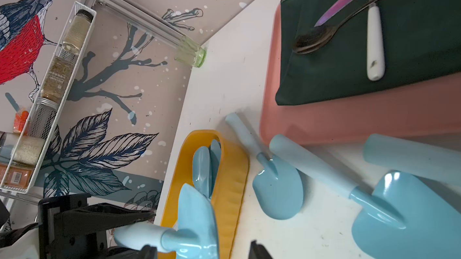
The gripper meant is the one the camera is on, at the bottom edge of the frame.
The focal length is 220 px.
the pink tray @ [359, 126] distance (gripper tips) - 22.3 cm
